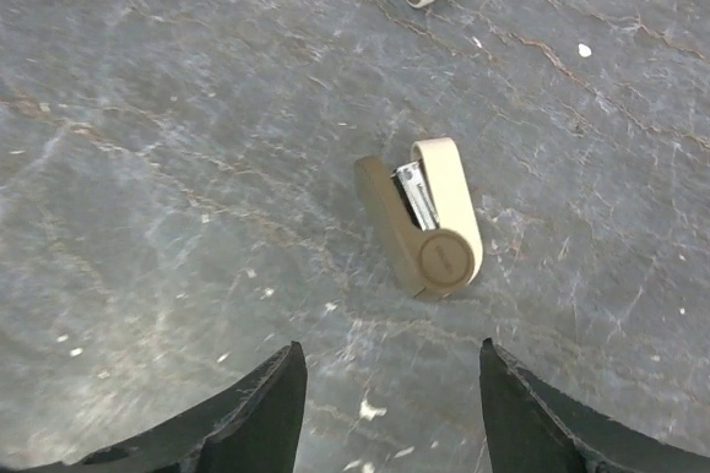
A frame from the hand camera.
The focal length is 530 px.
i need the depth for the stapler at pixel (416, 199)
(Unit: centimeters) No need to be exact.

21 cm.

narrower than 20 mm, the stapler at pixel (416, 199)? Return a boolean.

False

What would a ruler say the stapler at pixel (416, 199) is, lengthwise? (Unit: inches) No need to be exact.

2 in.

